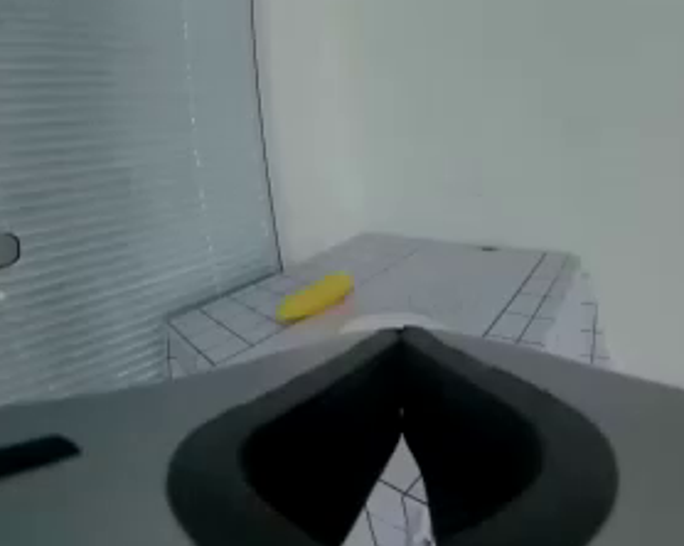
Report the depth value at the corn cob @ [318, 296].
About 27.7in.
Give me the range from the camera to the spot at pixel [97, 158].
Its depth is about 24.0in.
Which of the spot at pixel [668, 82] and the spot at pixel [357, 116] is at the front, depth-wise?
It's the spot at pixel [668, 82].
Work out how far the spot at pixel [567, 288] is from the corn cob @ [318, 296].
roughly 17.4in
Find the distance between the spot at pixel [599, 311] and the camera.
I'd say 27.1in.
Given 49in, is the spot at pixel [567, 288] nearer the camera than that?
yep
